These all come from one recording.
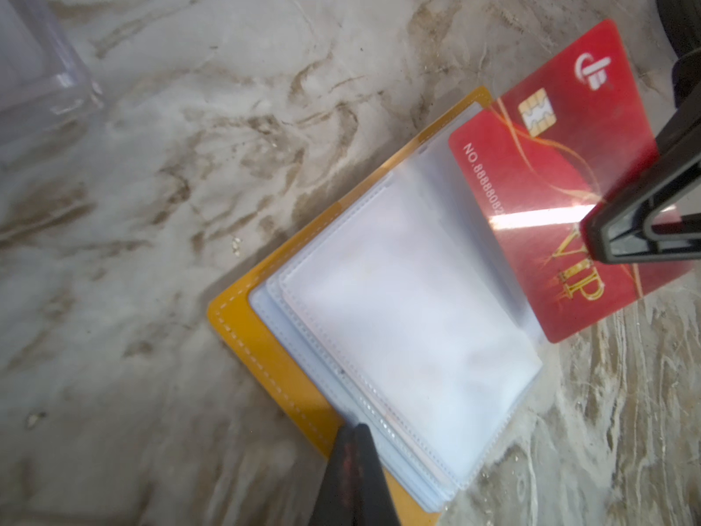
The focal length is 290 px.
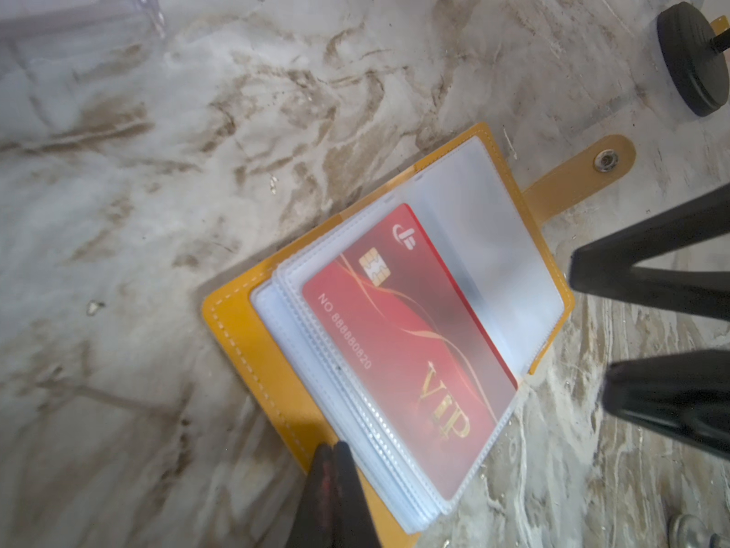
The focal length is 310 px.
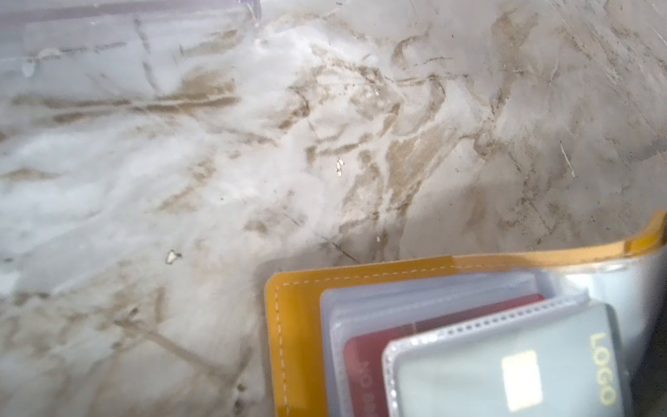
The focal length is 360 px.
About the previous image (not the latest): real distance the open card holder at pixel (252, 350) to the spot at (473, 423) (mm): 83
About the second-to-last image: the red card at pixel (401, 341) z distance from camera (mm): 106
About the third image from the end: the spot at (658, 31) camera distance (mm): 288
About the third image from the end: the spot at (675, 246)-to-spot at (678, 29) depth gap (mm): 199
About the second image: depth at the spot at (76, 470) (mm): 66
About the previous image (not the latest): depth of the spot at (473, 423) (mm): 116
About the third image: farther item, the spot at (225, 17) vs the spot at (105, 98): spot at (225, 17)
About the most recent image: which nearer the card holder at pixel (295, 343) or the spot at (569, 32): card holder at pixel (295, 343)
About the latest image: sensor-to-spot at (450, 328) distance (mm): 77
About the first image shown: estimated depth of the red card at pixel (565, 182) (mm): 100
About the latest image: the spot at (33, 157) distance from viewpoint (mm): 90
